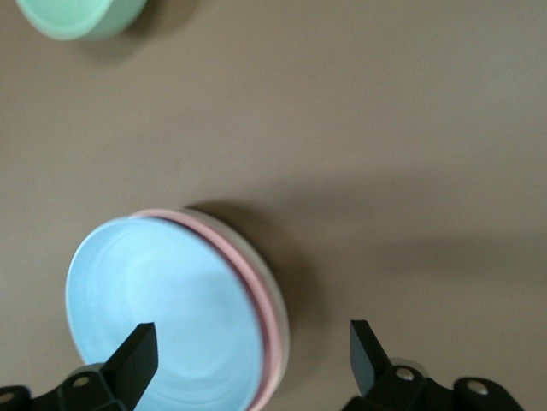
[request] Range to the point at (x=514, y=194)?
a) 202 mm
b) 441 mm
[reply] a
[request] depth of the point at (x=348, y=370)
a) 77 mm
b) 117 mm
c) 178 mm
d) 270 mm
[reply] d
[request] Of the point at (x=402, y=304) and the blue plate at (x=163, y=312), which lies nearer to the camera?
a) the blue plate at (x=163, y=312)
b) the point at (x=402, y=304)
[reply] b
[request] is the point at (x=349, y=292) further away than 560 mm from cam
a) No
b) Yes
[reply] a
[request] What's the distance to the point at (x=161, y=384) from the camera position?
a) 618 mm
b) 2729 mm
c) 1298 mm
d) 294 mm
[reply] d
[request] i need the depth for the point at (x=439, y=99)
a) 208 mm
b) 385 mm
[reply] a
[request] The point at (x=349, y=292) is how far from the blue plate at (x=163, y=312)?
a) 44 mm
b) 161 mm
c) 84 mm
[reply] b
